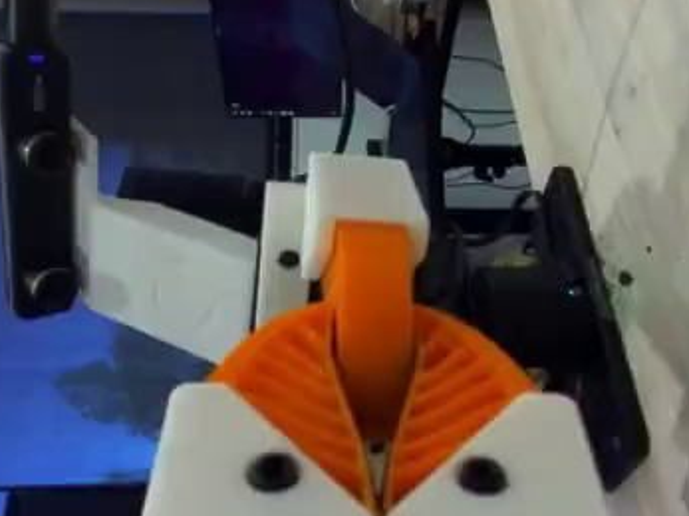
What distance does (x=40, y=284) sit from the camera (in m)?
0.327

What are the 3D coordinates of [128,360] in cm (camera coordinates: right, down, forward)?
(-76.1, 36.1, 256.4)

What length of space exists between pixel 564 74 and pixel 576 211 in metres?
0.109

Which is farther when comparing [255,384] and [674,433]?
[674,433]

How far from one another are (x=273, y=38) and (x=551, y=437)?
5.829 feet

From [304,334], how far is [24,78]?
0.195 meters

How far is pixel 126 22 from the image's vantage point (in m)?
3.440

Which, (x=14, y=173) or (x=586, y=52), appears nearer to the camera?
(x=14, y=173)

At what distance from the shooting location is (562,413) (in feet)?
0.499

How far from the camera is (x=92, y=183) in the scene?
0.325 metres

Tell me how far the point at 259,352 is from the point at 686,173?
0.821 feet

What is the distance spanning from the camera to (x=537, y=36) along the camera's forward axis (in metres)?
0.564

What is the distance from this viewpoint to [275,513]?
4.85 inches

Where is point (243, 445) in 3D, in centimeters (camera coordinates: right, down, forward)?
(-2.0, 3.7, 14.1)

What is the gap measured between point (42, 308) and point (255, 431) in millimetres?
219

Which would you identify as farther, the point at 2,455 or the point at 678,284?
the point at 2,455

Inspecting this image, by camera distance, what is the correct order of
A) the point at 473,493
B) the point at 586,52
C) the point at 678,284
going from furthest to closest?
the point at 586,52
the point at 678,284
the point at 473,493

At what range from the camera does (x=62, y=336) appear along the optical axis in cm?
259.0

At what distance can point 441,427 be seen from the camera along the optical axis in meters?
0.154

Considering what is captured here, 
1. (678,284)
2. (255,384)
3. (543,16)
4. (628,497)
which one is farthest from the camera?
(543,16)

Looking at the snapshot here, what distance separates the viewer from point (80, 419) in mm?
2442

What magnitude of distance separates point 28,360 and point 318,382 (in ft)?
8.628

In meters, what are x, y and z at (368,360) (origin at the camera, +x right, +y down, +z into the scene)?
(0.006, 0.024, 0.170)
